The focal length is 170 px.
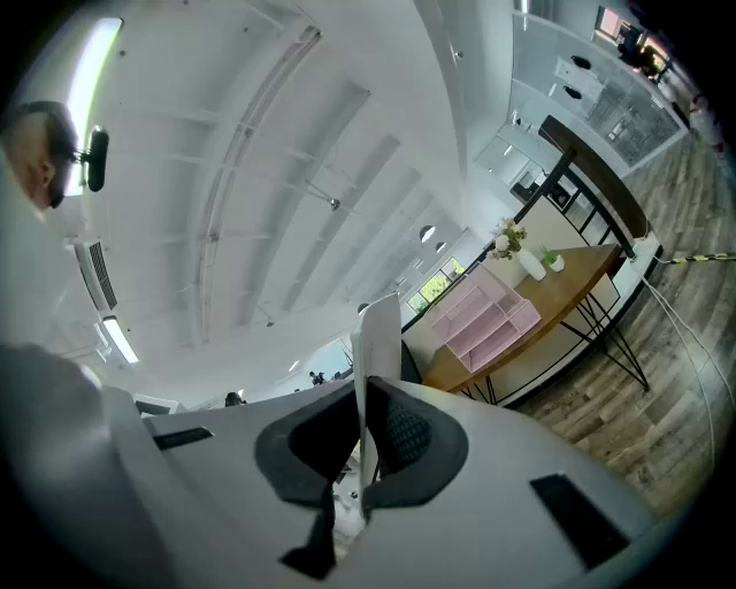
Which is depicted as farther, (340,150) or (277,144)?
(340,150)

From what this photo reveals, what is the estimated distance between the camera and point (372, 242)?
4.642 metres

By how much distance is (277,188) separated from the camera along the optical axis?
7.177 ft

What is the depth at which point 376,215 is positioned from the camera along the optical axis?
13.539ft

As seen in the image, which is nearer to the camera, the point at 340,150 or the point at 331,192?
the point at 340,150

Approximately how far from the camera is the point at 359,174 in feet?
9.830

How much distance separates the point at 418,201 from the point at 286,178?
3562 millimetres

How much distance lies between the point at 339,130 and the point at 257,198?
5.080 feet

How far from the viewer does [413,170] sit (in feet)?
11.731

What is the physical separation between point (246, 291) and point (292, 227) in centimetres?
169.5

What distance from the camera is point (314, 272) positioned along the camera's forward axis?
4.234m

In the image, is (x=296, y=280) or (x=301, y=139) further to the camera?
(x=296, y=280)

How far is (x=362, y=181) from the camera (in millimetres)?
3180

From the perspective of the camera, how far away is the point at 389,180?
11.398 feet

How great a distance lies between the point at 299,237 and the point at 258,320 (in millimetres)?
2483

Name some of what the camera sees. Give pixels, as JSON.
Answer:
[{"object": "notebook", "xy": [376, 337]}]

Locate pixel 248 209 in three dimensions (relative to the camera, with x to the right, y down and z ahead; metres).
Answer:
(-1.699, -1.183, 2.100)

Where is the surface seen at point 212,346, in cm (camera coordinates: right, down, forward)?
(-374.1, 134.6, 328.9)
